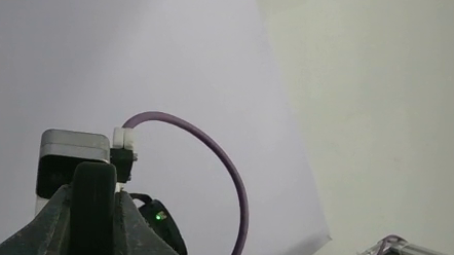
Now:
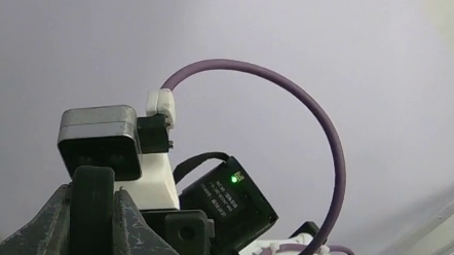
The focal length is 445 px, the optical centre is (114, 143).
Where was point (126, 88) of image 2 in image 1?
[33, 118]
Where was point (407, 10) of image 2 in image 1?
[279, 99]
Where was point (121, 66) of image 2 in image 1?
[32, 95]
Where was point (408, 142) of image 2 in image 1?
[264, 209]
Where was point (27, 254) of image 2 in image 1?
on the gripper
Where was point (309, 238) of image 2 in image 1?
out of view
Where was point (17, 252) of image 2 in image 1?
on the gripper
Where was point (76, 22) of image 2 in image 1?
out of view
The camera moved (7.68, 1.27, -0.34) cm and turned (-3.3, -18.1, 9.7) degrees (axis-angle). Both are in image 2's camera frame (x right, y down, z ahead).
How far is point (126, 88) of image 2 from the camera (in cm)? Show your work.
Same point in image 1: (33, 118)
Lens distortion: small
Corrected for the turn = (33, 118) rotated by (3.3, 18.1, -9.7) degrees = (169, 94)
Disparity in x = 169 - 126 = 43 px
Pixels from centre = 169 - 114 = 55 px
Depth = (focal length * move right - pixels from centre * move ahead) / disparity = (445 * 7.68 - 55 * (-0.34)) / 43 = (3417.6 - (-18.7)) / 43 = 3436.3 / 43 = 79.9 cm
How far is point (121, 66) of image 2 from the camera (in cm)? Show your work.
Same point in image 1: (32, 95)
Lens distortion: small
Corrected for the turn = (32, 95) rotated by (3.3, 18.1, -9.7) degrees = (164, 72)
Disparity in x = 164 - 121 = 43 px
Pixels from centre = 164 - 114 = 50 px
Depth = (focal length * move right - pixels from centre * move ahead) / disparity = (445 * 7.68 - 50 * (-0.34)) / 43 = (3417.6 - (-17)) / 43 = 3434.6 / 43 = 79.9 cm
